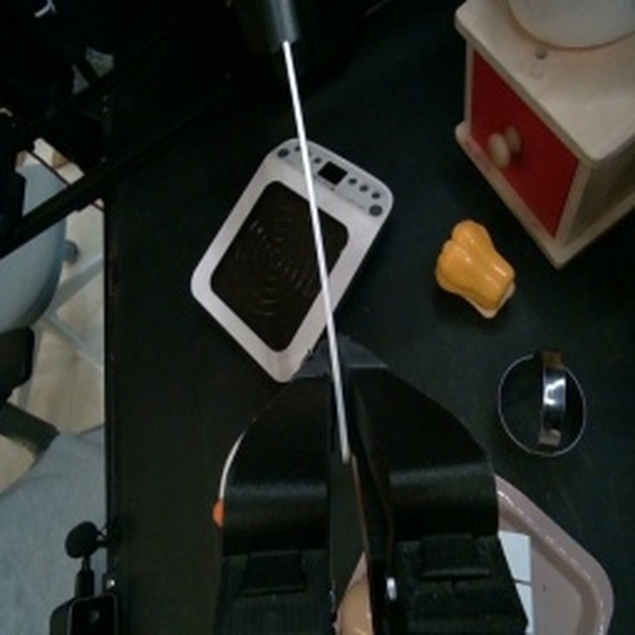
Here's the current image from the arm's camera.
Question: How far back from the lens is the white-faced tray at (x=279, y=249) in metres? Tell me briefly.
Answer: Depth: 0.463 metres.

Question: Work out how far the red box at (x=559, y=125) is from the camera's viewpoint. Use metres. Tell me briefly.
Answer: Estimated at 0.293 metres.

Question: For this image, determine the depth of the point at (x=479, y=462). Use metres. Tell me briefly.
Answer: Roughly 0.073 metres from the viewpoint.

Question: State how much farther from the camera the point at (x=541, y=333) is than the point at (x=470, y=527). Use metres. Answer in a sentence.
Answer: It's 0.286 metres deeper.

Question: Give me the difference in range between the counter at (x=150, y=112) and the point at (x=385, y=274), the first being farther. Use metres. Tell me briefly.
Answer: 0.244 metres more distance.

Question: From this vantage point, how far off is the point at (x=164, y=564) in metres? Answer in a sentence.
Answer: Its depth is about 0.399 metres.

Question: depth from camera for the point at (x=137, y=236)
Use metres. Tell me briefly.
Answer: 0.589 metres from the camera.

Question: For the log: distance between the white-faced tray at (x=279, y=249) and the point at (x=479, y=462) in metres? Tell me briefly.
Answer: Around 0.406 metres, point to point.

